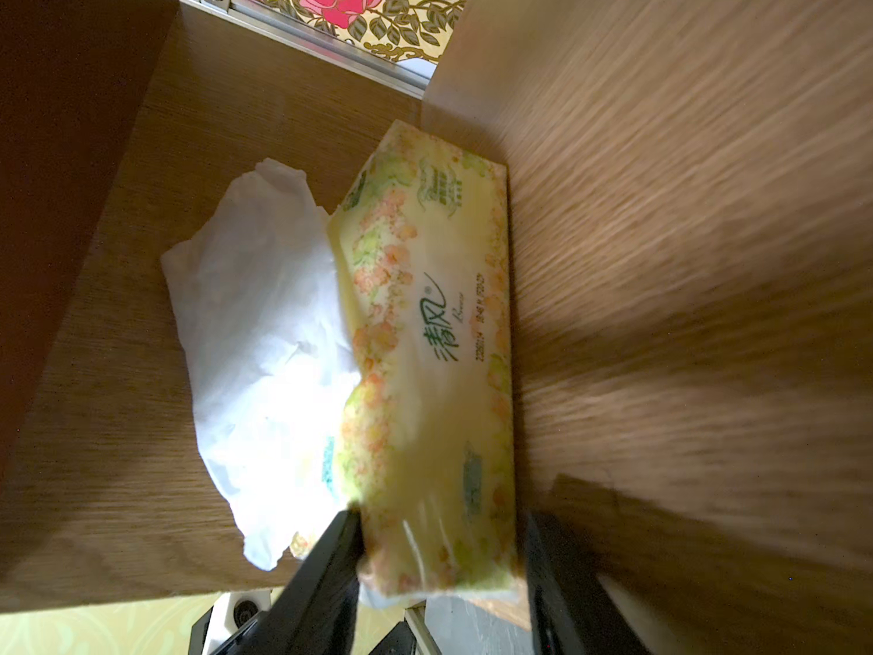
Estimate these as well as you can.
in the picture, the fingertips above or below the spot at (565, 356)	Below.
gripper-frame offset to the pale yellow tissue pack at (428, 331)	0.3 cm left, 3.3 cm up and 3.2 cm forward.
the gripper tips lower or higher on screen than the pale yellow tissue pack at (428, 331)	Lower.
